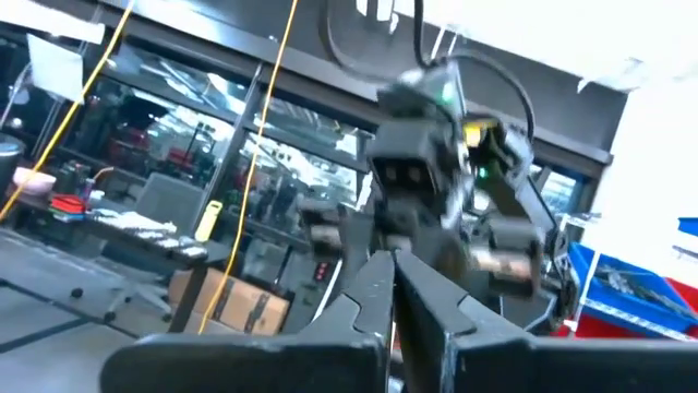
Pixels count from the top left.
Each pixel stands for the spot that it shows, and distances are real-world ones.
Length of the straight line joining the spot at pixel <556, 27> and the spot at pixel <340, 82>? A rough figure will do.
175 cm
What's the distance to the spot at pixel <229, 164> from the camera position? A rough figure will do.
327 cm
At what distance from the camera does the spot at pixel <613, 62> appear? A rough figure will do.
278 cm
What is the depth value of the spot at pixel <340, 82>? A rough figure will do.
312 cm
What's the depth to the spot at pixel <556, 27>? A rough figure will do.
269 cm
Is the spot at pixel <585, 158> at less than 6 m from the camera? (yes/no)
yes
